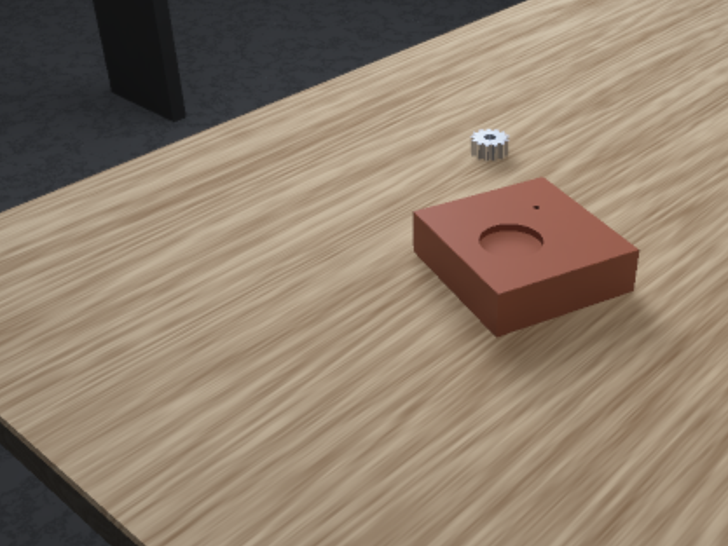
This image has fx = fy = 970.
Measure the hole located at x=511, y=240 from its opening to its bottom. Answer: 0.6 cm
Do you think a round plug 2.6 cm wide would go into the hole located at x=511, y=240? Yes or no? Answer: yes
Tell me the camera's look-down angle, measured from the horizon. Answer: 34 deg
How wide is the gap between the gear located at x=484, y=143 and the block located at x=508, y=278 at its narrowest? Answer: 9.6 cm
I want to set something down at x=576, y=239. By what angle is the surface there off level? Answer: 0 deg
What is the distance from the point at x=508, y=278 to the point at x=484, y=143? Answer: 23.4 cm
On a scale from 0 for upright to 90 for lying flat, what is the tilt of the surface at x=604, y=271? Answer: 1 deg
